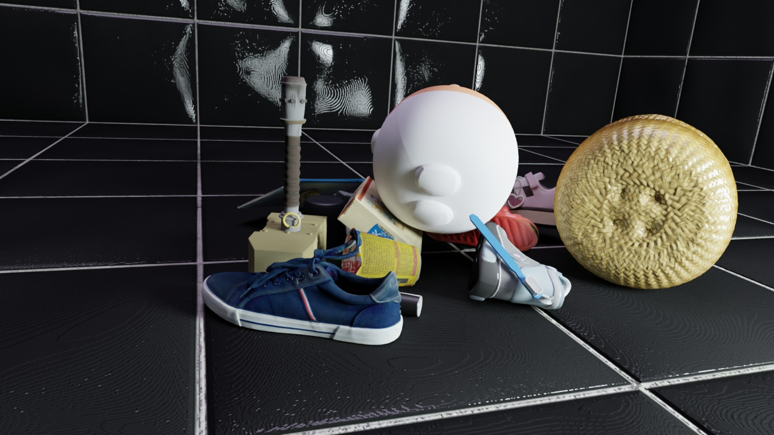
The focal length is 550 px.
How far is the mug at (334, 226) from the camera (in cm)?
109.6
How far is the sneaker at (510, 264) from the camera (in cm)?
94.4
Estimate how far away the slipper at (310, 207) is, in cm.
122.4
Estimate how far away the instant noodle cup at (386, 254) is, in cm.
90.6
